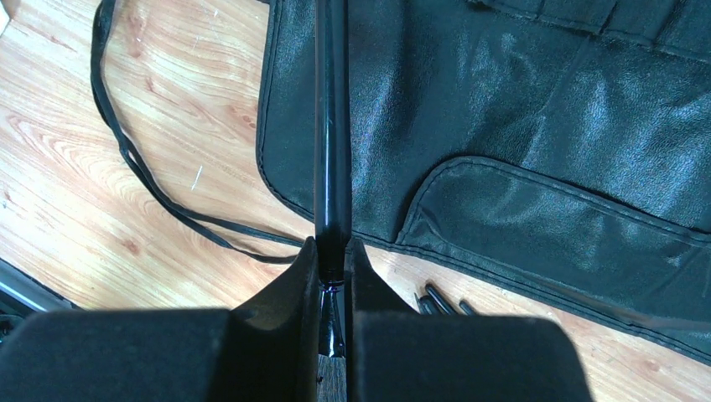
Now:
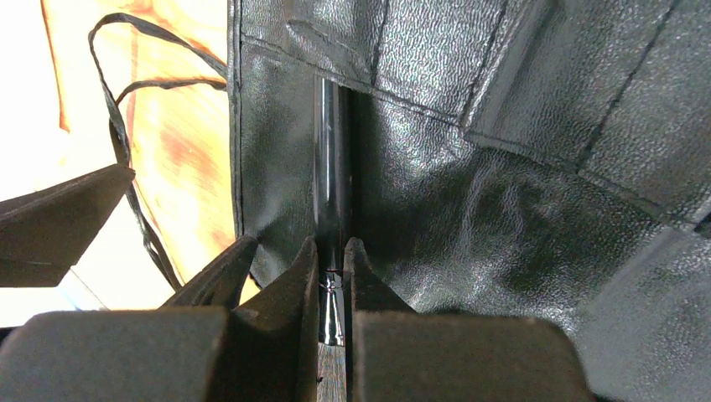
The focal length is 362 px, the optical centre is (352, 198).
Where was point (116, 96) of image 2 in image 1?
out of view
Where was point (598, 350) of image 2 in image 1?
[579, 111]
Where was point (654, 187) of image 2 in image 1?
out of view
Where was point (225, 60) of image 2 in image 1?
out of view
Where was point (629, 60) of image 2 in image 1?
out of view
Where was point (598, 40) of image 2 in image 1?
out of view
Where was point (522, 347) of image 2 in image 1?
on the gripper
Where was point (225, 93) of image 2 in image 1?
out of view
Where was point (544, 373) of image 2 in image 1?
on the gripper
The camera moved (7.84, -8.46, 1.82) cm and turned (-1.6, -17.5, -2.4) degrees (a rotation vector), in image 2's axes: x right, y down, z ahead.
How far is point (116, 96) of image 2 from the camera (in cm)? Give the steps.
Match in image 1: out of view, so can't triangulate
Depth ~ 21.5 cm
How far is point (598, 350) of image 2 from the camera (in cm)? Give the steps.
Match in image 1: (579, 111)
Lens distortion: small
With the camera's turn undone = (579, 111) rotated by (1.6, 17.5, 2.4) degrees = (786, 87)
Disparity in y = 87 - 350 = -263 px
Pixels from centre = 87 - 198 = -111 px
Depth = (focal length * move down - pixels from centre * move ahead) / disparity = (362 * (-8.46) - (-111) * 1.82) / (-263) = (-3062.52 - (-202.02)) / (-263) = -2860.5 / (-263) = 10.9 cm
